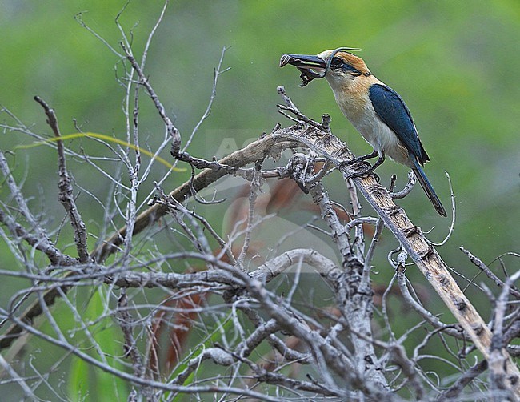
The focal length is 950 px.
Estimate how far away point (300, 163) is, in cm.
70.4
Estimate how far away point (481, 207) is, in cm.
102.0
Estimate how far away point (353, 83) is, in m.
0.78
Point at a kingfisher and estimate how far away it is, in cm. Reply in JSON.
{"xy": [370, 111], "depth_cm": 78.2}
